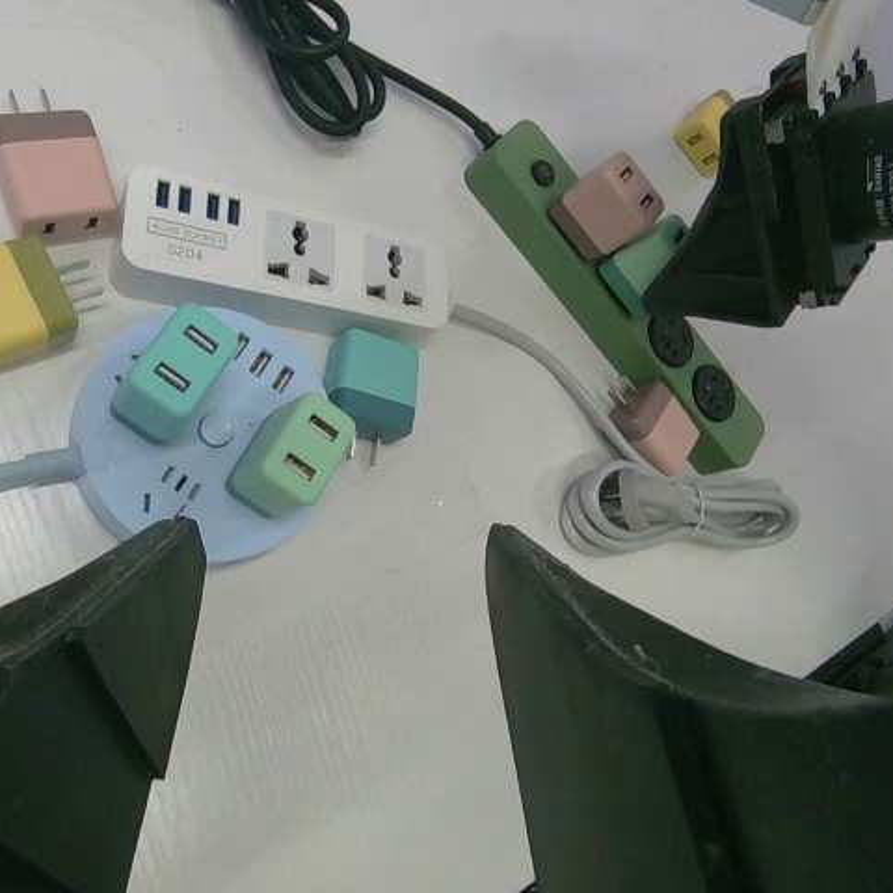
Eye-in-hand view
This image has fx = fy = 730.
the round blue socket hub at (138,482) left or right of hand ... left
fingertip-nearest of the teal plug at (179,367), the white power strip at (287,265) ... teal plug
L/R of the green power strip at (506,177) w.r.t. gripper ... right
